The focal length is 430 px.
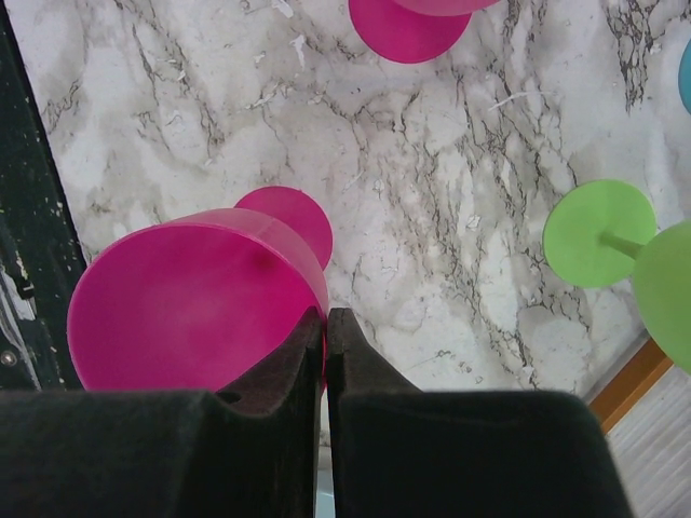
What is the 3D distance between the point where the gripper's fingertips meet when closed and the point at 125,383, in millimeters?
77

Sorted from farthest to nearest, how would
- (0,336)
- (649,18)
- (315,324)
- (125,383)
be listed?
(0,336) > (649,18) > (125,383) > (315,324)

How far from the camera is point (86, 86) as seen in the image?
0.269 meters

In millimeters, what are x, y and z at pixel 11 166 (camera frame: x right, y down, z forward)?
(-228, -64, 285)

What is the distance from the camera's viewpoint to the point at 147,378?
15.9 cm

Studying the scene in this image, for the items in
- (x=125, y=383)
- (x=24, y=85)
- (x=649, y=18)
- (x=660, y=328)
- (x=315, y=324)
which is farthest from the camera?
(x=24, y=85)

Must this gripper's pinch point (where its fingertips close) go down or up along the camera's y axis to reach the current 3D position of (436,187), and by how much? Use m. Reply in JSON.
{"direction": "up", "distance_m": 0.067}

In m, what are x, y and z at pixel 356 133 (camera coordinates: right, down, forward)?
(0.006, -0.082, 0.273)

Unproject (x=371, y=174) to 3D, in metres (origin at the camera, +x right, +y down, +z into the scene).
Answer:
(0.016, -0.057, 0.280)

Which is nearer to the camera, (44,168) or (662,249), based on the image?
(662,249)

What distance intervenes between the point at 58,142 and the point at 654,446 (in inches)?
19.38

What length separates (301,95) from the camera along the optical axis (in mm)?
267

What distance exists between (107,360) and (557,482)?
0.507ft

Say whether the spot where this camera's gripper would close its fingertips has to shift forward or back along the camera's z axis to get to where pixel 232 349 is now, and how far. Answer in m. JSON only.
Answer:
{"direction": "forward", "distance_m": 0.035}

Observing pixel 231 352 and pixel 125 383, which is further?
pixel 231 352

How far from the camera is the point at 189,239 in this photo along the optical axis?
167mm

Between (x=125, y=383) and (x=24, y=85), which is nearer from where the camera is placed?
(x=125, y=383)

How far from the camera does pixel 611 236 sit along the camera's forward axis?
0.272m

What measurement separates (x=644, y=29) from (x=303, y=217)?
0.776ft

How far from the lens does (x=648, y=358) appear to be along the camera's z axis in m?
0.290

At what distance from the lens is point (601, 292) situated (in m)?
0.299

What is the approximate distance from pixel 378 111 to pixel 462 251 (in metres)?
0.109

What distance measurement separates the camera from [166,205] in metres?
0.289

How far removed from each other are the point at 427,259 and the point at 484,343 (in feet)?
0.258

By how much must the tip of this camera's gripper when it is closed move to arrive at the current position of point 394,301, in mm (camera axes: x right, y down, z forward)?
(40, 11, 156)

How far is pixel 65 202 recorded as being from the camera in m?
0.292

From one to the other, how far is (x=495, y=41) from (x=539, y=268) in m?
0.150
